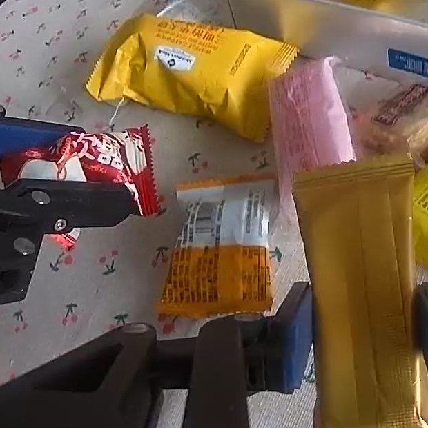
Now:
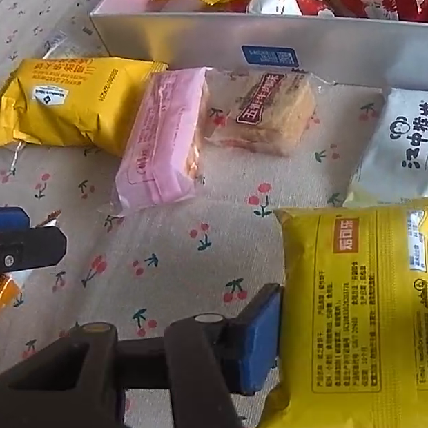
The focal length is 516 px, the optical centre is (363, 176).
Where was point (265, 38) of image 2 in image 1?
[414, 46]
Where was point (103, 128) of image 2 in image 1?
[231, 104]
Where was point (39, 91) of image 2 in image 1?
[162, 52]
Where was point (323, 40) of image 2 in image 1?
out of view
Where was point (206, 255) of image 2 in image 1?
hidden
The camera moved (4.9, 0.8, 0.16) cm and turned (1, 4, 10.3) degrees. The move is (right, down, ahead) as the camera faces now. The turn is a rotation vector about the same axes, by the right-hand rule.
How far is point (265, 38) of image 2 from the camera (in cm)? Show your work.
Same point in image 1: (414, 46)
Lens distortion: too large to triangulate
Depth by eye ≈ 26.1 cm
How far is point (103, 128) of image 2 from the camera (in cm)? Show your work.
Same point in image 1: (231, 104)
Lens distortion: too large to triangulate
Depth by eye ≈ 25.4 cm
